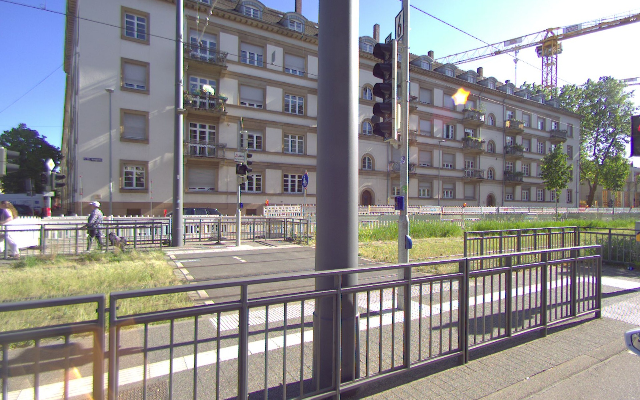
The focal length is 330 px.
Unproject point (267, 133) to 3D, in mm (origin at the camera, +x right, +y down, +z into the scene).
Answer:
(-4305, -5269, 25943)

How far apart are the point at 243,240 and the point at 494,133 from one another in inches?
1499

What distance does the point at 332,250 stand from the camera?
34.8 ft

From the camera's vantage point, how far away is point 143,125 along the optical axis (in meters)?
21.7

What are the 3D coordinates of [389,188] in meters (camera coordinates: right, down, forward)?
(6.62, -1.30, 32.25)

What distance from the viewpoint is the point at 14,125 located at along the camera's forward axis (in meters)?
44.9

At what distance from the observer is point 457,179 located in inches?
1466

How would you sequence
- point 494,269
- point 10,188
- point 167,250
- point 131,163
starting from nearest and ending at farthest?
1. point 494,269
2. point 167,250
3. point 131,163
4. point 10,188

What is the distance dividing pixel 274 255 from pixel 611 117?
61.5 metres

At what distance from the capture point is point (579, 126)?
53.4m

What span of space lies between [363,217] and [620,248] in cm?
1004

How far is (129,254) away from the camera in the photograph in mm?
9283

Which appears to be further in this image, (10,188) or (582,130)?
(582,130)

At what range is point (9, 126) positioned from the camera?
43972 millimetres

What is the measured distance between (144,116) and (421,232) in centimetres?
1895

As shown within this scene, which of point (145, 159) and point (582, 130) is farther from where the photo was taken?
point (582, 130)

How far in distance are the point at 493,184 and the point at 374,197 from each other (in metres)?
18.6

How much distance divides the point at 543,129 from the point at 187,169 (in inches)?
1860

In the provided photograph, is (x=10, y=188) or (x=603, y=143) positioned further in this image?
(x=603, y=143)

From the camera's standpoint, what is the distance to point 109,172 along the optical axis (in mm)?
20705

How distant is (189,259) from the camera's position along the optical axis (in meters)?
8.64

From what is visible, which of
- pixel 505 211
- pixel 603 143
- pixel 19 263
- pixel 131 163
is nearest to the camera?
pixel 19 263

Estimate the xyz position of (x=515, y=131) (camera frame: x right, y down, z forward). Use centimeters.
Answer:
(2492, -886, 4237)
